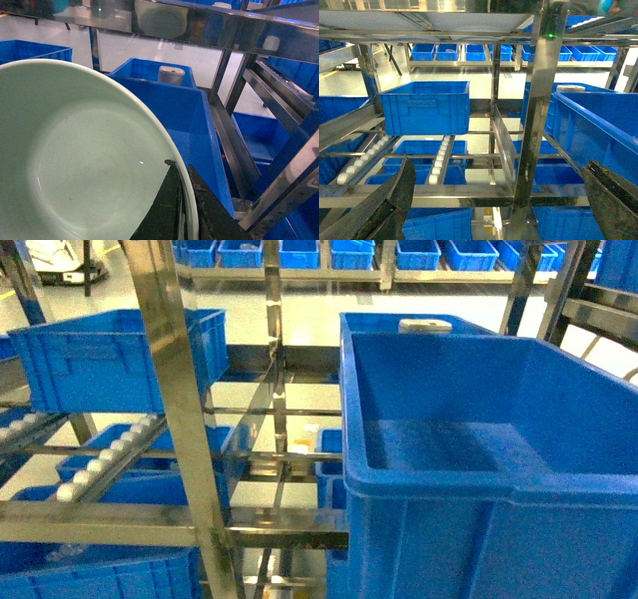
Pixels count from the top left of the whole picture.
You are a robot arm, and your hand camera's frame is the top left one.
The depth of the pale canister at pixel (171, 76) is 0.974 m.
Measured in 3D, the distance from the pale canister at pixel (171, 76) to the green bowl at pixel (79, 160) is 0.897 m.
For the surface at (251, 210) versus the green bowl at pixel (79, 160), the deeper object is the surface at (251, 210).
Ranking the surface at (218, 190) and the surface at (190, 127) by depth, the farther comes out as the surface at (190, 127).
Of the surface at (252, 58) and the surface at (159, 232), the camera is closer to the surface at (159, 232).
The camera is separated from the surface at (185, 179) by 0.080 m.
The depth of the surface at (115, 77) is 0.682 m.
